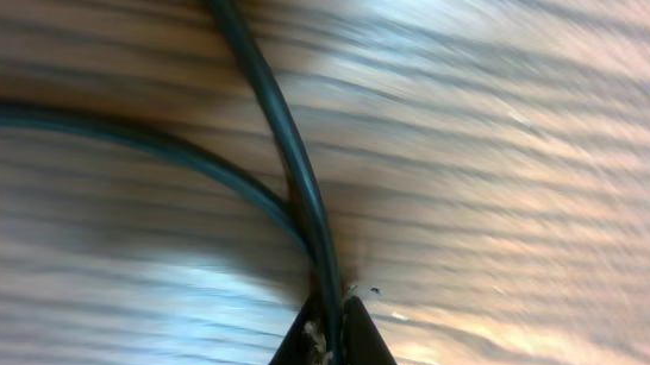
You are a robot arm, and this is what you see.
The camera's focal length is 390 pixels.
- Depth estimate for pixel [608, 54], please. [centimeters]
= 7.7
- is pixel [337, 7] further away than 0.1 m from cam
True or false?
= False
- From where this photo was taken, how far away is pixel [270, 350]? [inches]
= 4.1
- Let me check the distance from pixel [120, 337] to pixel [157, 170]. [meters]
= 0.047
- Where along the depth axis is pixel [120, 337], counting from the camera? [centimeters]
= 9.4
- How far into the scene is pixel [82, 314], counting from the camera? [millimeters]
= 90
